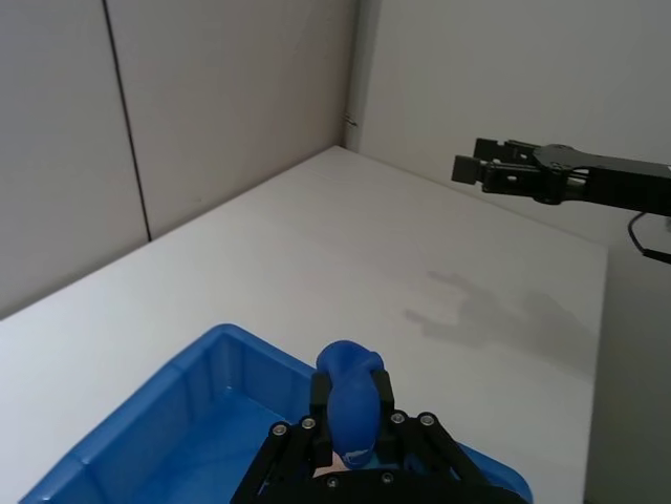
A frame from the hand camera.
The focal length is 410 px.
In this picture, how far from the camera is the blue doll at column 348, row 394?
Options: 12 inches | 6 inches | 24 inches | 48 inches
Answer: 6 inches
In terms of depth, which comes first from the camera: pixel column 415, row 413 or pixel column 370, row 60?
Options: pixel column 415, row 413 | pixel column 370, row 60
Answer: pixel column 415, row 413
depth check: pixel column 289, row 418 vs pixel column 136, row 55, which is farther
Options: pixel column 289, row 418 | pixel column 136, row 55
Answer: pixel column 136, row 55
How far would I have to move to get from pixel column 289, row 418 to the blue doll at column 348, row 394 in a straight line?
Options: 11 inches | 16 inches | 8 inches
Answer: 8 inches
